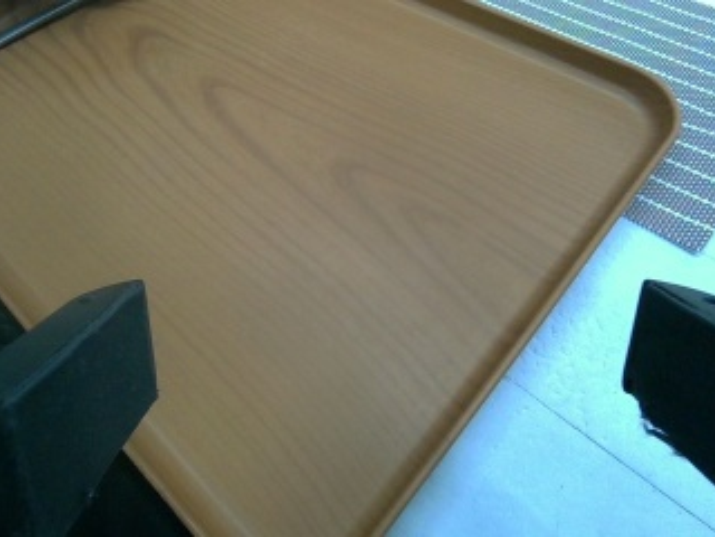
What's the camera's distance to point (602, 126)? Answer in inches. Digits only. 8.9
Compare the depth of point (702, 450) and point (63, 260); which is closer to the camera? point (702, 450)
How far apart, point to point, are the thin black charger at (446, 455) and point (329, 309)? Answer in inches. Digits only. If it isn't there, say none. none
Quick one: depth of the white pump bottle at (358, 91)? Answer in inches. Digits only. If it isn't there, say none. none
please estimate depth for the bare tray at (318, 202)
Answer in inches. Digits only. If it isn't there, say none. 8.7
